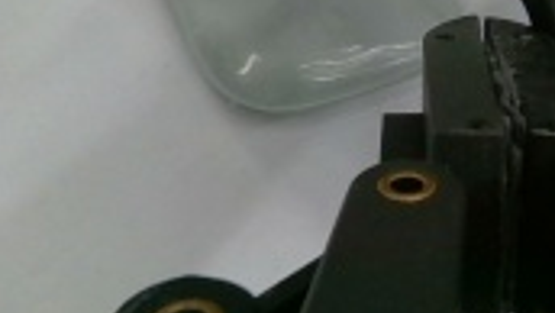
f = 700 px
the point at <56, 69> z distance from camera - 6 in
the point at <30, 117> z distance from camera - 6 in
the point at <214, 88> z distance from camera - 6 in
the point at <172, 117> z distance from camera - 6 in
